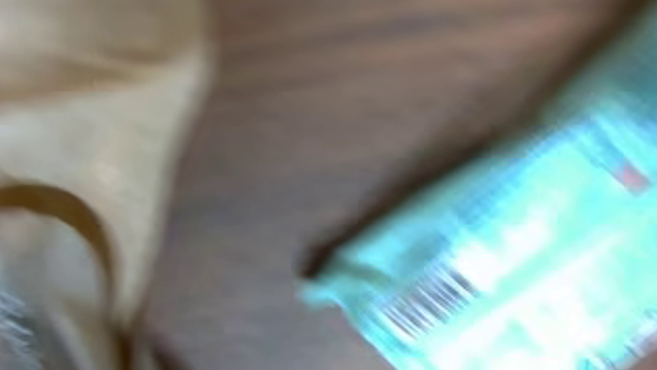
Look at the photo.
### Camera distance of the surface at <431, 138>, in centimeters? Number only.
17.5

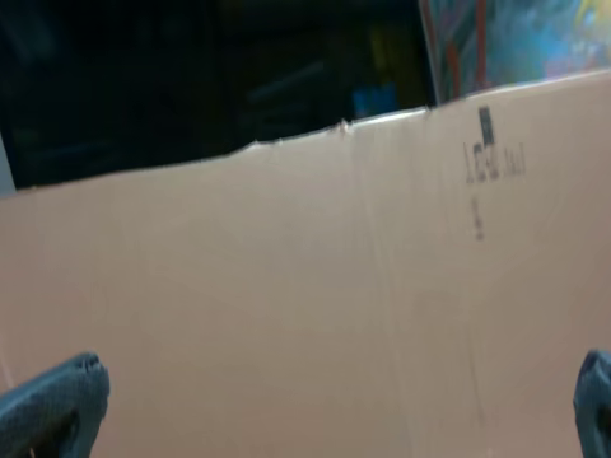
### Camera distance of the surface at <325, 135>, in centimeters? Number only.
68.0

